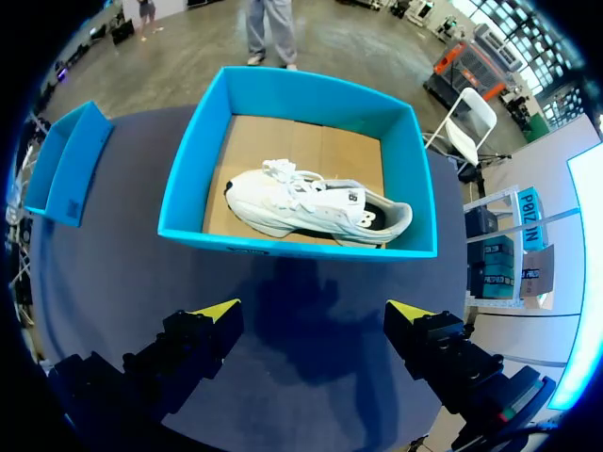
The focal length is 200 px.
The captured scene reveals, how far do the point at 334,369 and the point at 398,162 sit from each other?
0.436m

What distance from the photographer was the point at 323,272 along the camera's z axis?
353 mm

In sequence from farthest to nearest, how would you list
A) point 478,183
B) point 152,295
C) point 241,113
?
1. point 478,183
2. point 241,113
3. point 152,295

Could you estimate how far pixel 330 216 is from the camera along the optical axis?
0.255 metres

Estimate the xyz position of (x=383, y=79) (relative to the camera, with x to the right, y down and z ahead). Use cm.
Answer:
(79.5, -174.5, 168.0)

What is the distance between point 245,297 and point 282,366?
0.493ft

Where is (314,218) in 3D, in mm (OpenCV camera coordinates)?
(-1, -17, 265)

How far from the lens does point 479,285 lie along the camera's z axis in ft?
3.394

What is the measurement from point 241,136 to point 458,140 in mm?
1569

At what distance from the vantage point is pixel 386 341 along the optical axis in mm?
357

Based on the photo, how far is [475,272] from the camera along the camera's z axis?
3.580 feet

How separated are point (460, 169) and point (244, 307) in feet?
6.620

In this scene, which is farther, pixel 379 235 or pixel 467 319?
pixel 467 319

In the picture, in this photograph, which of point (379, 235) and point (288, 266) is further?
point (288, 266)

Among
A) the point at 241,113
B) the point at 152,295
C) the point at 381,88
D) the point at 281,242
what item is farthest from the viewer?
the point at 381,88

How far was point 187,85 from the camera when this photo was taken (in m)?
1.126

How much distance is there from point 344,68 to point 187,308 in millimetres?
2335

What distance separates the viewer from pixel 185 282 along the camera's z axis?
0.291 m

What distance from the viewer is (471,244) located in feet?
3.828

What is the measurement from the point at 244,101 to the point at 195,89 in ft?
5.003

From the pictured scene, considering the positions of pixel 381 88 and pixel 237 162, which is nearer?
pixel 237 162

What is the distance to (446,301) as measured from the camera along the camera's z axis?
1.351ft

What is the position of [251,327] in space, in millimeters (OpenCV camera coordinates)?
(-111, 167, 306)
